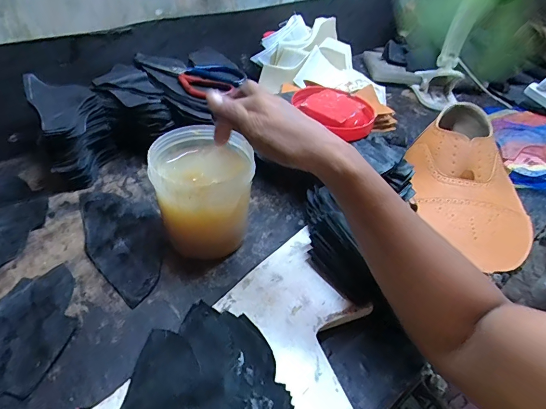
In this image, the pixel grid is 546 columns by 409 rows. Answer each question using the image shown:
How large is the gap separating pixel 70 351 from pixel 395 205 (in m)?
0.348

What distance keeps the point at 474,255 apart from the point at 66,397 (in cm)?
52.7

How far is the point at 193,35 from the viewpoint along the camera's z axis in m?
0.704

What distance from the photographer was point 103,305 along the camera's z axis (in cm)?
41.0

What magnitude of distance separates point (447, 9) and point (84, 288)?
854mm

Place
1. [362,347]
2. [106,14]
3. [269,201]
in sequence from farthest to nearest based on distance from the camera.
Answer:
[106,14] > [269,201] > [362,347]

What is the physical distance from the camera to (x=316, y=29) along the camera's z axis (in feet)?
2.625

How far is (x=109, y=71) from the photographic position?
64.6 centimetres

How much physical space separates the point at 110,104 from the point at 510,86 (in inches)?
33.57

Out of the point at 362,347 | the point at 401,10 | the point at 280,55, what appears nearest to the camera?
the point at 362,347

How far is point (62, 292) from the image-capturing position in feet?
1.363

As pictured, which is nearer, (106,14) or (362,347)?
(362,347)

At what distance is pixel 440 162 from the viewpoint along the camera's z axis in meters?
0.580

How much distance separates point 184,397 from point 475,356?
0.771 ft

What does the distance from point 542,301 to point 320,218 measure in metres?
0.969

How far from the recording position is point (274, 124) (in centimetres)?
30.5

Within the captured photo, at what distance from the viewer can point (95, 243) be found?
1.544 feet

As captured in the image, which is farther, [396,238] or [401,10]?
[401,10]

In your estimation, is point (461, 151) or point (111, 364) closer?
point (111, 364)

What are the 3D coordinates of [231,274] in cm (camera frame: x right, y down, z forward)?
(-5.2, 8.7, 45.4)

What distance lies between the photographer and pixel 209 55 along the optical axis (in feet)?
2.215

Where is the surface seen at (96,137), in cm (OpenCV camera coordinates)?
(-26.3, -10.0, 54.5)

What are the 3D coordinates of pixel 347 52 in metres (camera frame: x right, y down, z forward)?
(0.171, -0.350, 0.841)
